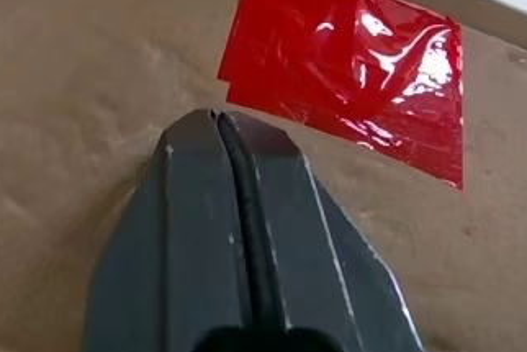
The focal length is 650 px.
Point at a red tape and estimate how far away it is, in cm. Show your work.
Location: (331, 54)
Edge pixels: (236, 12), (463, 97)
Size in the image = √((463 - 236)² + (97 - 12)²) = 242 px
Actual size ≈ 4.7 cm
Distance = focal length × actual size / size in the image = 650 × 4.7 / 242 = 12.6 cm
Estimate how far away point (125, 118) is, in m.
0.103
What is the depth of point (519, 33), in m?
0.147
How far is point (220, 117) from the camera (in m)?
0.101
